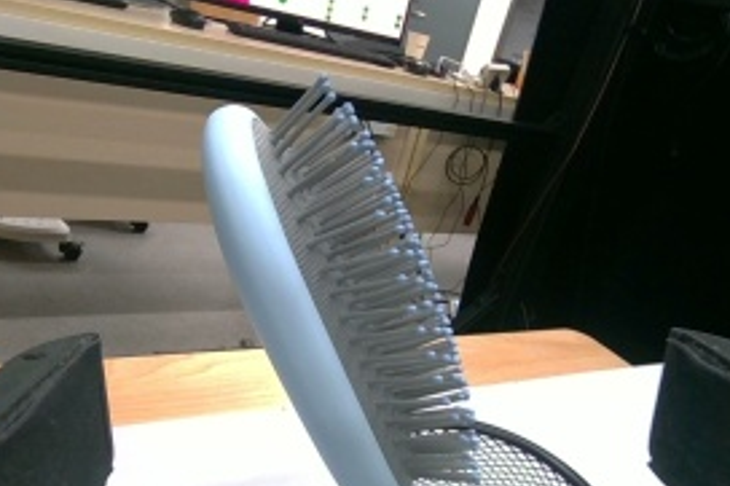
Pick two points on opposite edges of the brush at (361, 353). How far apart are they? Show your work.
Real span: about 4.0 cm
Edge pixels: (285, 386), (445, 317)
Apparent span = sqrt((445 - 285)^2 + (386 - 317)^2) = 174 px
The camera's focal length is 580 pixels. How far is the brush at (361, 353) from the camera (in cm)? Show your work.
Depth = focal length * real span / apparent span = 580 * 4.0 / 174 = 13.3 cm
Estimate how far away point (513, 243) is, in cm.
139.9
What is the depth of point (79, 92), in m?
1.152
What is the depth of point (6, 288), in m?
1.567
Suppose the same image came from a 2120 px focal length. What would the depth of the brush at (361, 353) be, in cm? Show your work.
Depth = focal length * real span / apparent span = 2120 * 4.0 / 174 = 48.7 cm
